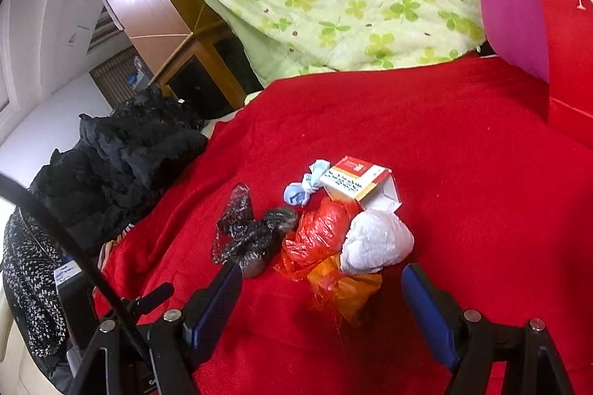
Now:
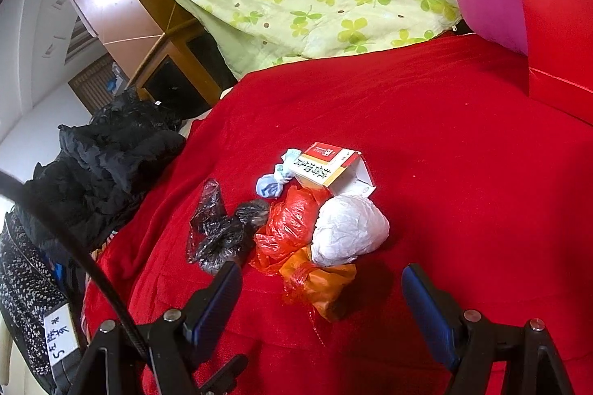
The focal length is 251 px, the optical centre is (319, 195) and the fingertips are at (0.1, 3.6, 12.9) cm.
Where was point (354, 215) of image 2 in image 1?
[384, 229]
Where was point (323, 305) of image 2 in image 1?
[350, 312]
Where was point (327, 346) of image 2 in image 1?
[349, 350]
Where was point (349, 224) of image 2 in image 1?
[379, 237]
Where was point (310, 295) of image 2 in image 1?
[338, 301]
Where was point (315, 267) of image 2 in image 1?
[344, 275]
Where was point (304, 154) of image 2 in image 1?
[335, 167]
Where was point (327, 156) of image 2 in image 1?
[358, 171]
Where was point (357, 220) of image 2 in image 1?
[386, 234]
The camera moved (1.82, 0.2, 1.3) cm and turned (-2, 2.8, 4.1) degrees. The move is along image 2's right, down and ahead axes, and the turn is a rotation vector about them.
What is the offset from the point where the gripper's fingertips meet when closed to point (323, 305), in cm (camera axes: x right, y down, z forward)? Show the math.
Match in image 1: (350, 312)
Lens distortion: too large to triangulate
Estimated depth ≈ 16.9 cm
Right of the camera ≈ 0.3 cm
Down from the camera ≈ 8.0 cm
From the fingertips = (right, down, depth) − fingertips = (0.3, 8.0, 16.9) − (0.1, 3.6, 12.9) = (0.2, 4.4, 4.0) cm
Between the fingers? no
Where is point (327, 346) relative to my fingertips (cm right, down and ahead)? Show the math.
Match in image 1: (349, 350)
Lens distortion: too large to triangulate
Estimated depth ≈ 17.1 cm
Right of the camera ≈ 0.7 cm
Down from the camera ≈ 11.8 cm
From the fingertips = (right, down, depth) − fingertips = (0.7, 11.8, 17.1) − (0.1, 3.6, 12.9) = (0.6, 8.2, 4.2) cm
Between the fingers? no
